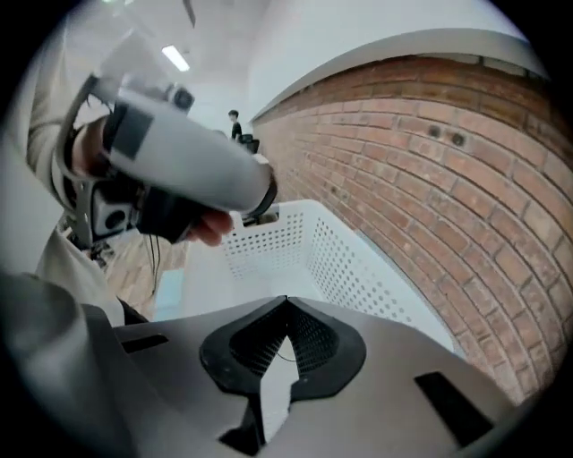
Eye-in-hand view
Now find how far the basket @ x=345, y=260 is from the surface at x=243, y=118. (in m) 4.19m.
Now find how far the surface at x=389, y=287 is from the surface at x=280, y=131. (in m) 1.63m.
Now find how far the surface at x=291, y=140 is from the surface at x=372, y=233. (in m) 1.05m.
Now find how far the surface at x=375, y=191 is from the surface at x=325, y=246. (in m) 0.36m.
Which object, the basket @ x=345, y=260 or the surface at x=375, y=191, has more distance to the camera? The surface at x=375, y=191.
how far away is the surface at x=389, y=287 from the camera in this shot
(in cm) 15cm.
